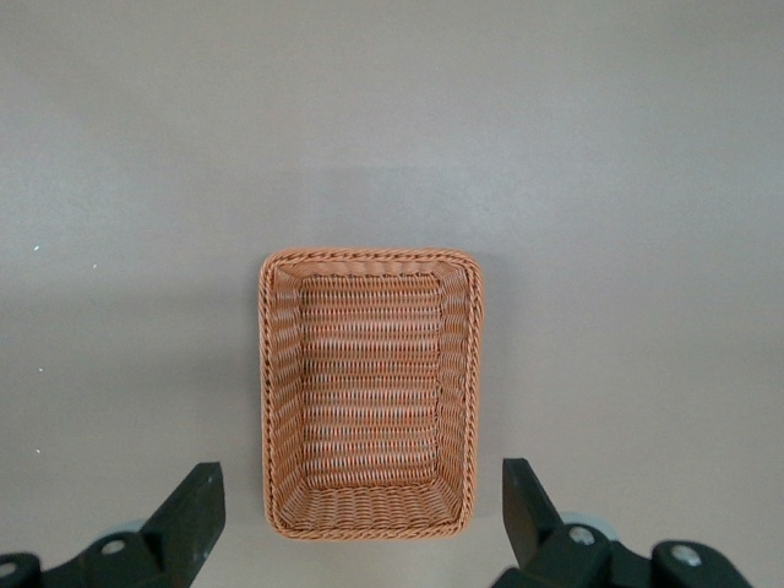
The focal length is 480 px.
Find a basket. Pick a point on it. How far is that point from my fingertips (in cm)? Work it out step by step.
Where the fingertips would meet: pixel (363, 468), depth ≈ 16.4 cm
Basket: pixel (369, 392), depth ≈ 58.6 cm
Ahead = object depth - fingertip depth = 58.6 - 16.4 = 42.2 cm
Right of the fingertips ≈ -2.1 cm
Down from the fingertips ≈ 6.0 cm
Total distance = √(ahead² + right² + down²) = √(42.2² + (-2.1)² + 6.0²) = 42.7 cm
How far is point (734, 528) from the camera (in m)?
0.630
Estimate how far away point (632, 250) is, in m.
0.581
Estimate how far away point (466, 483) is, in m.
0.558
